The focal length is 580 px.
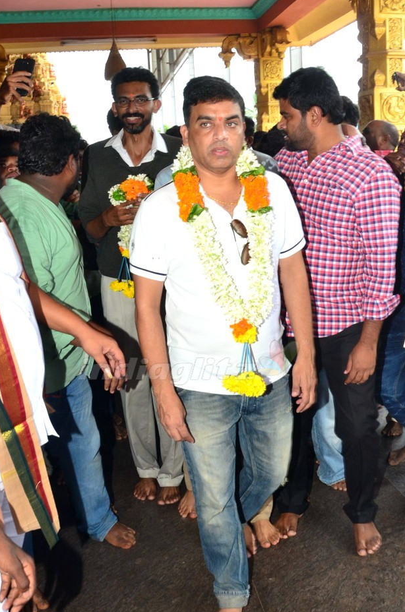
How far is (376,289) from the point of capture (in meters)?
2.40

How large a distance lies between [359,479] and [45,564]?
4.90 feet

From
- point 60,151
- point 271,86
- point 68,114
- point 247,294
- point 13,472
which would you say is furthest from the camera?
point 68,114

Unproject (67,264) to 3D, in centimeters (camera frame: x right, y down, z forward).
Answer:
(-57, -18, 245)

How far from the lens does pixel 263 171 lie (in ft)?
7.14

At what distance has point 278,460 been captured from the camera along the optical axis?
7.48ft

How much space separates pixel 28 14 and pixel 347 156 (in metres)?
9.14

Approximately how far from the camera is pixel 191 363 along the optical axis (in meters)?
2.09

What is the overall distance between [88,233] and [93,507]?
4.63 ft

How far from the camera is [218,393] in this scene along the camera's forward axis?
2.08 metres

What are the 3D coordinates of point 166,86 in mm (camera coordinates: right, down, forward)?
(-1633, -9974, 26018)

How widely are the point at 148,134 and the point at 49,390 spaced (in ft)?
5.19

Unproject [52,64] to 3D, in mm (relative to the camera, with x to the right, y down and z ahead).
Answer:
(-4586, -7390, 17487)

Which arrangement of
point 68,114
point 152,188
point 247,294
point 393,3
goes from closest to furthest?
point 247,294
point 152,188
point 393,3
point 68,114

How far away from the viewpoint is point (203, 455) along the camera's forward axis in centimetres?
210

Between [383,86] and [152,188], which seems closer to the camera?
[152,188]

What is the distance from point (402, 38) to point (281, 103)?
4425mm

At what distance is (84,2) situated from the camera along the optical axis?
9.40m

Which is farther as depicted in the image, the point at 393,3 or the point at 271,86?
the point at 271,86

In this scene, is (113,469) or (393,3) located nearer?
(113,469)

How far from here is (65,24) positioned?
9.91 metres

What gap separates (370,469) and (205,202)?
1414 mm

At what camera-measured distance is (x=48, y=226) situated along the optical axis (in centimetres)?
232
